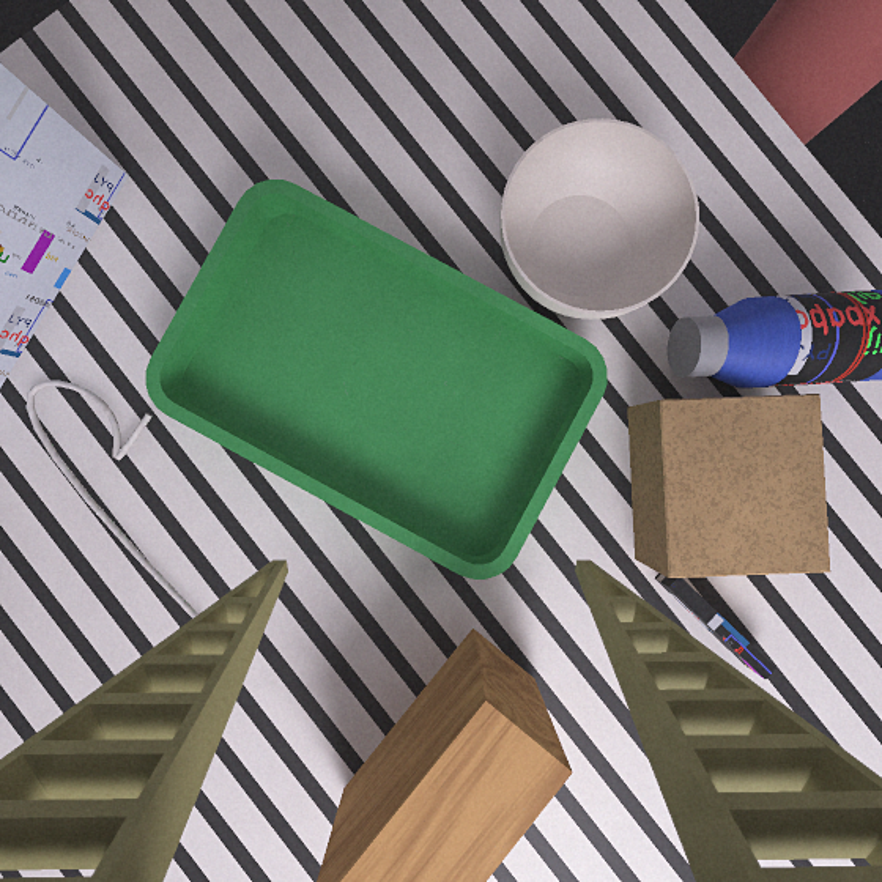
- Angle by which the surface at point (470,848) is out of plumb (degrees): 90°
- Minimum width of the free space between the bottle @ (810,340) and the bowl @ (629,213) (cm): 1.7 centimeters
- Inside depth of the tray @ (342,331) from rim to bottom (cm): 1.8 centimeters
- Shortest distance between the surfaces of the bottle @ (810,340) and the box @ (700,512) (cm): 0.6 centimeters
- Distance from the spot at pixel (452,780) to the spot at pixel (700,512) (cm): 15.6 centimeters
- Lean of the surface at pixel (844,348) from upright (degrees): 65°
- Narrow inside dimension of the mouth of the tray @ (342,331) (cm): 11.9 centimeters
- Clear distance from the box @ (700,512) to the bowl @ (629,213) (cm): 4.5 centimeters
